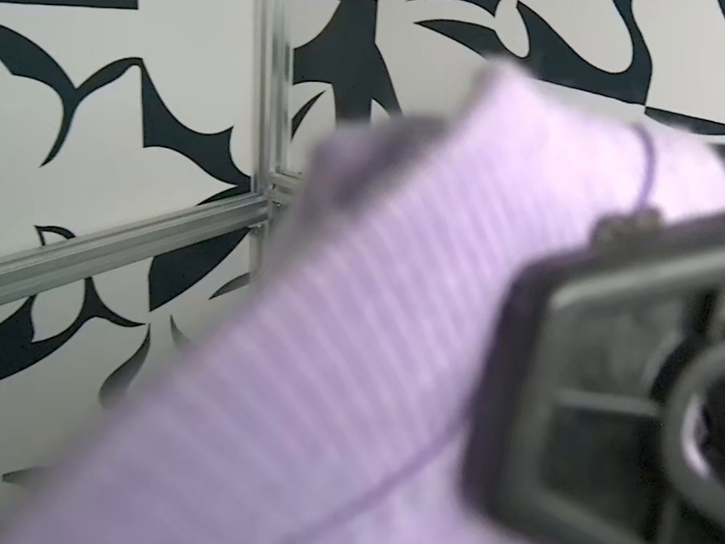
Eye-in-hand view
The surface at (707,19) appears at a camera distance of 443mm.
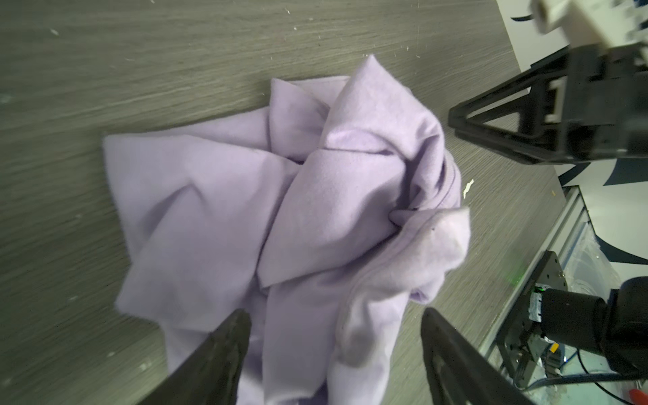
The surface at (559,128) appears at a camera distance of 153mm.
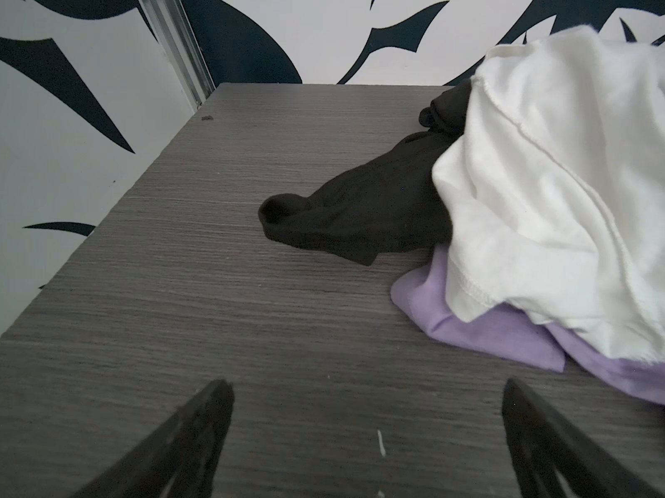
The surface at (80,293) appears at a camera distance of 220mm.
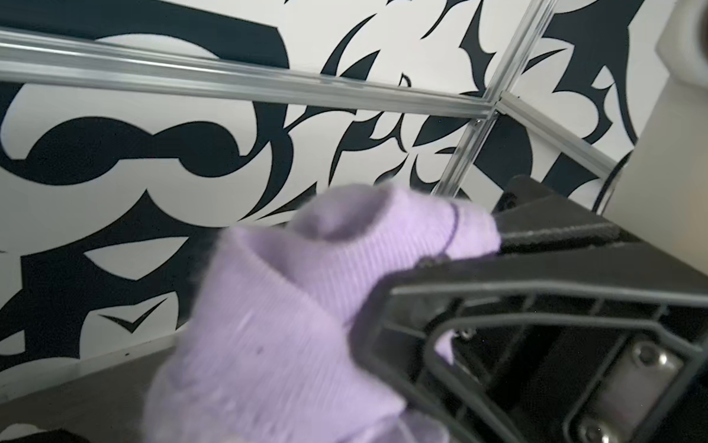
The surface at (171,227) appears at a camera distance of 558mm.
